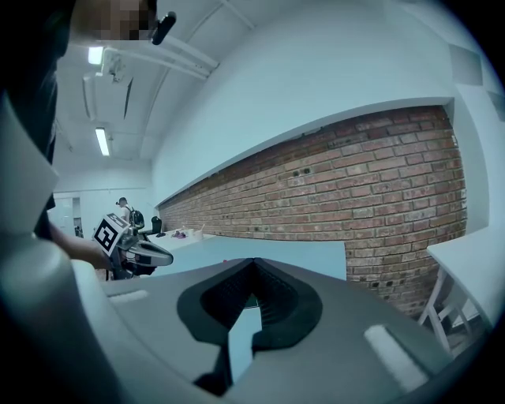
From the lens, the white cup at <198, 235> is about 1.11 m away.
